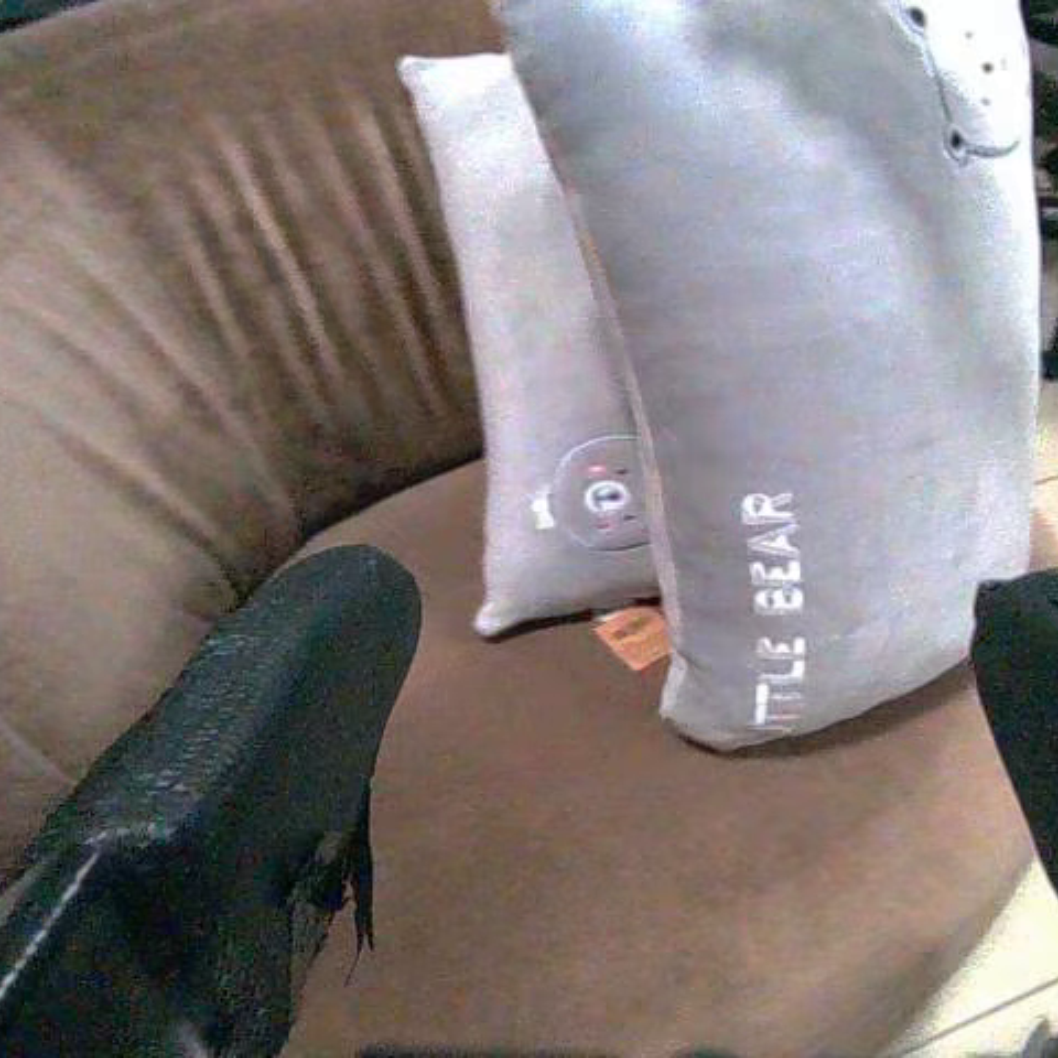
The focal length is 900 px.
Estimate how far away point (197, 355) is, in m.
0.626
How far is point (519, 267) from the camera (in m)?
0.589
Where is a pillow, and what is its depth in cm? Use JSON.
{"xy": [794, 175], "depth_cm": 38.5}
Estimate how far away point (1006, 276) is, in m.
0.430
